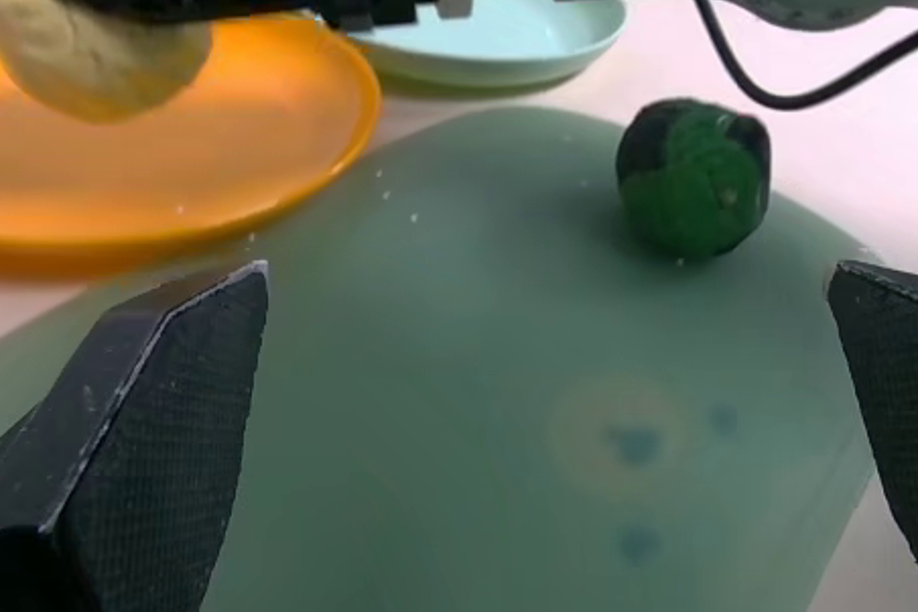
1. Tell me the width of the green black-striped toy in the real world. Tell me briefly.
Maybe 52 mm.
